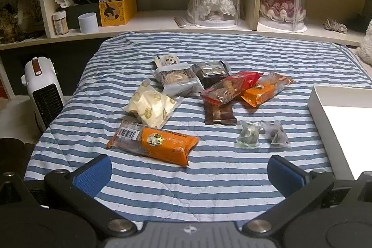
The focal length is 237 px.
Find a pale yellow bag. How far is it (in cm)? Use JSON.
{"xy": [151, 107], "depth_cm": 39.4}
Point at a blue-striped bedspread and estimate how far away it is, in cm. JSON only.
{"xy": [221, 48], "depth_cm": 61.4}
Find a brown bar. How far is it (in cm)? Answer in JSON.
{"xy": [218, 114], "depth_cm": 40.9}
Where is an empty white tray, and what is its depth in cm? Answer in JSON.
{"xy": [357, 120], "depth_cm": 41.7}
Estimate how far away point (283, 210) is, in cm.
6.7
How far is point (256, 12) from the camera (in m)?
0.665
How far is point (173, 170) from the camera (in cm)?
32.8
